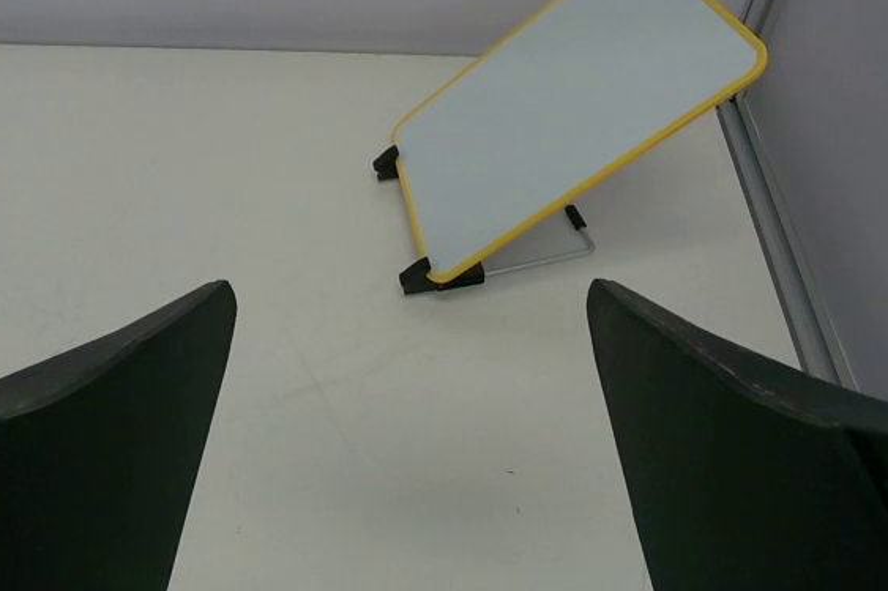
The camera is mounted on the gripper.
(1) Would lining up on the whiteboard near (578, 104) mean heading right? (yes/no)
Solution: Yes.
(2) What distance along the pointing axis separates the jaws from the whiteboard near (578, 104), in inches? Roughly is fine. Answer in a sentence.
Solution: Only counting the approach direction, the whiteboard near (578, 104) is forward of the fingertip plane by 12 in.
